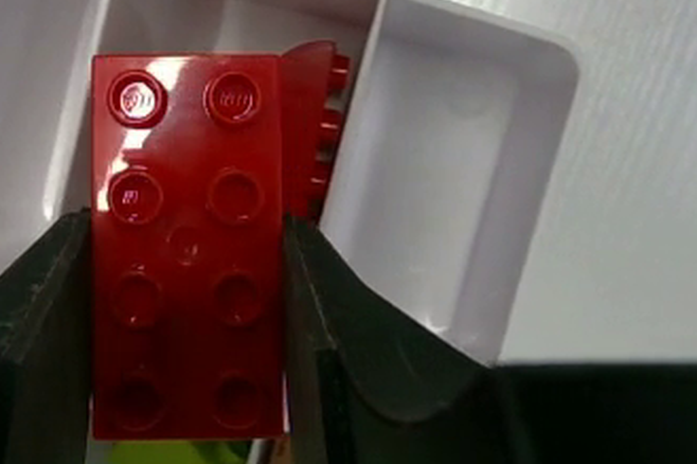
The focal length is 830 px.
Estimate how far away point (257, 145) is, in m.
0.138
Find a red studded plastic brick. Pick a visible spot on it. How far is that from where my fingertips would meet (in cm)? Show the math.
Where the fingertips would meet: pixel (192, 236), depth ≈ 14.9 cm
Red studded plastic brick: pixel (187, 130), depth ≈ 13.8 cm
Ahead = object depth - fingertip depth = 13.8 - 14.9 = -1.1 cm
Right of the fingertips ≈ 0.0 cm
Down from the fingertips ≈ -1.9 cm
Distance = √(ahead² + right² + down²) = √((-1.1)² + 0.0² + (-1.9)²) = 2.2 cm
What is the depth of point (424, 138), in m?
0.255
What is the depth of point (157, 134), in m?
0.138
